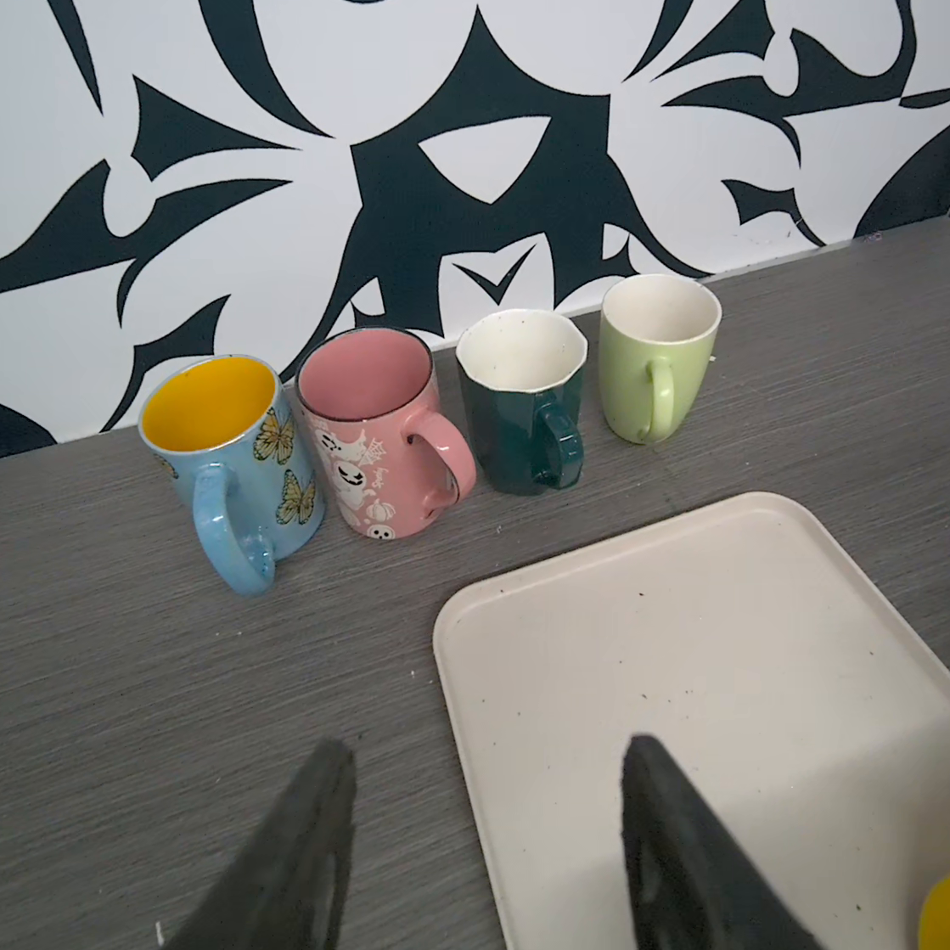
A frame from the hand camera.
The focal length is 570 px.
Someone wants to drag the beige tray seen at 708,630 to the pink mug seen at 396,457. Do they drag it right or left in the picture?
left
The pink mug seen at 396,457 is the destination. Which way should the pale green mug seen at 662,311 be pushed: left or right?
left
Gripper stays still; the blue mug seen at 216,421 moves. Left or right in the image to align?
right
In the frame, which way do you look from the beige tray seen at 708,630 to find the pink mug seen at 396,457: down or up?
up
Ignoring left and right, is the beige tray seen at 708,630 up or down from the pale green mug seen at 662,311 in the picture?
down
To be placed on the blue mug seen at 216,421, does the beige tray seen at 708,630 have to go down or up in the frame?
up
